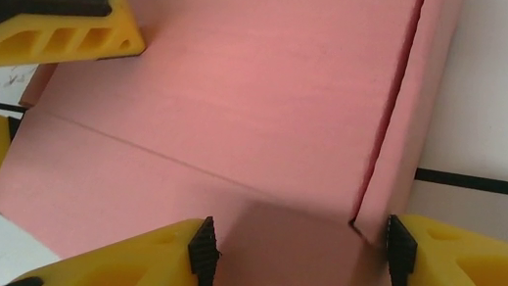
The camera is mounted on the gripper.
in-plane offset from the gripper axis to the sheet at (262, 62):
Left 1.1 centimeters, up 2.9 centimeters.
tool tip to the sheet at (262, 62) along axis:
4.1 centimeters.
